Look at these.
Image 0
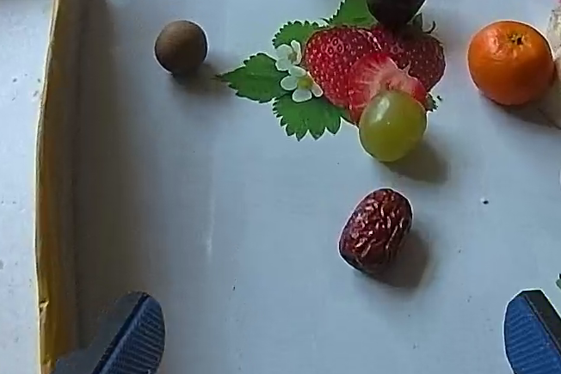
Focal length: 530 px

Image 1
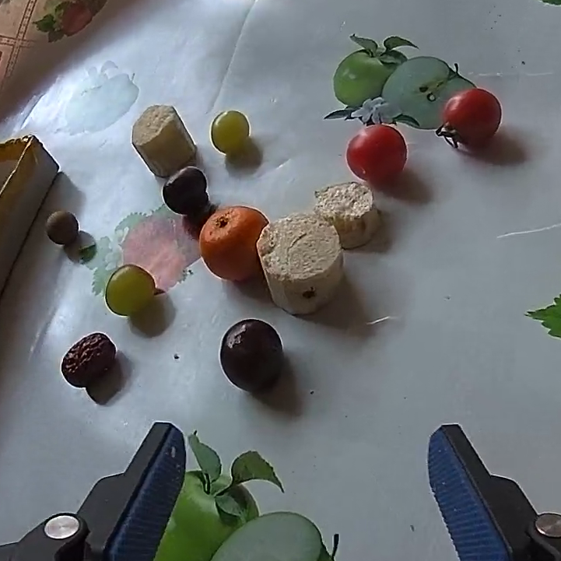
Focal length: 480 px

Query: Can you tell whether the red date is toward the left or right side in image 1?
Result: left
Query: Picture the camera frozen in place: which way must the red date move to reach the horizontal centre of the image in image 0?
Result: left
